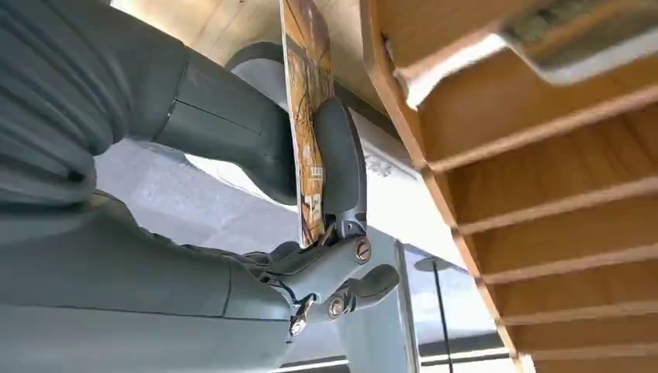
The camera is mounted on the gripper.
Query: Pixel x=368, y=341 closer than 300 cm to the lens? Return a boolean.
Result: true
